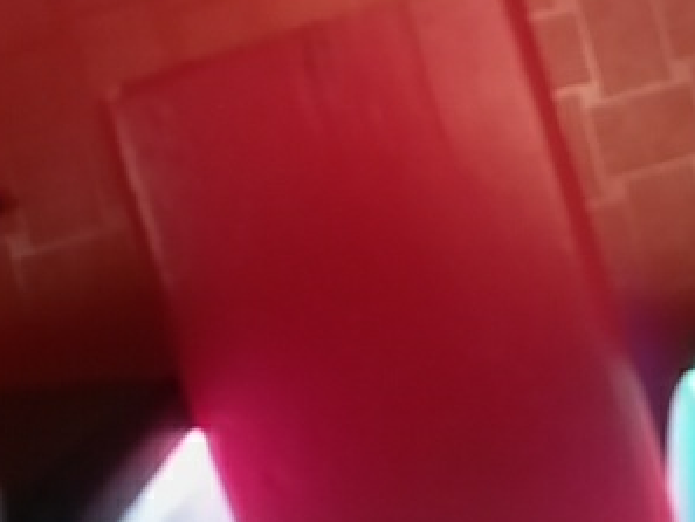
Input: Pixel (637, 237) — depth? Use mm. A rough figure will do. Use a full sentence.
Output: Seen from the camera, pixel (637, 237) lies at a depth of 64 mm.
Input: Estimate the real-world distance between pixel (29, 17) and pixel (99, 12). Use mm. A rough figure will do. Use a full sentence.
Output: As the crow flies, pixel (29, 17) to pixel (99, 12) is 6 mm.
Input: Measure how far pixel (104, 160) and pixel (675, 284) are from each other. Use mm. A rough figure will do. Use a full sentence.
Output: The actual distance between pixel (104, 160) and pixel (675, 284) is close to 49 mm.
Input: How far off is pixel (637, 237) from pixel (218, 99)? Use mm. A rough figure will do. Use a full sentence.
Output: The vector from pixel (218, 99) to pixel (637, 237) has a length of 36 mm.
